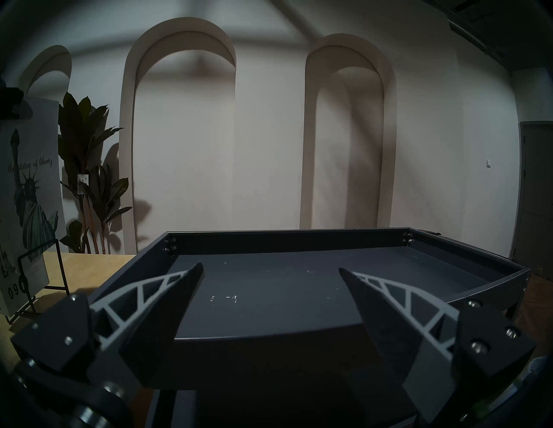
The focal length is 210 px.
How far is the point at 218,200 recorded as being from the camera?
1.66 m

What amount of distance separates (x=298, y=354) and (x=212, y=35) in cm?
203.3

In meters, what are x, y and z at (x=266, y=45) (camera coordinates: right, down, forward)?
(-0.051, -1.202, 1.357)

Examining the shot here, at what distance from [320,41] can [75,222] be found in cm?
207.9

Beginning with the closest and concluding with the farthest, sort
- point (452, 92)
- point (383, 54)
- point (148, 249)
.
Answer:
point (148, 249) < point (383, 54) < point (452, 92)

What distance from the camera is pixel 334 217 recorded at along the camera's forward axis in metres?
1.82

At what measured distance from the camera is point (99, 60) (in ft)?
3.85

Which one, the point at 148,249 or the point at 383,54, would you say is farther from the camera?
the point at 383,54

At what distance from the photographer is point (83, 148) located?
44.13 inches

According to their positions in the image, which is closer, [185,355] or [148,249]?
[185,355]

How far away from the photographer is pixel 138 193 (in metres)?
1.56

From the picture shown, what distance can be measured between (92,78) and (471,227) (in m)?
3.96

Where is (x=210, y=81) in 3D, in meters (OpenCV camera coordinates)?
(-0.485, -1.022, 1.506)

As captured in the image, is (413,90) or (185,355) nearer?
(185,355)

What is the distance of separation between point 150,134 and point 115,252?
917 millimetres

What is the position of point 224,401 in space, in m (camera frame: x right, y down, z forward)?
(-0.094, 0.363, 0.352)

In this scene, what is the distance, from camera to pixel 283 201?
5.060 feet

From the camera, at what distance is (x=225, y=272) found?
39.8 centimetres

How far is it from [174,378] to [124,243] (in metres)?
1.62

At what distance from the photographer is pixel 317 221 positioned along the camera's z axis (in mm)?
1806

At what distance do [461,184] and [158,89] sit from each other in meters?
2.81

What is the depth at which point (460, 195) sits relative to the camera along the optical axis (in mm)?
1810

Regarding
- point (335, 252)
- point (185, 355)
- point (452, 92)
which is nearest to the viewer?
point (185, 355)
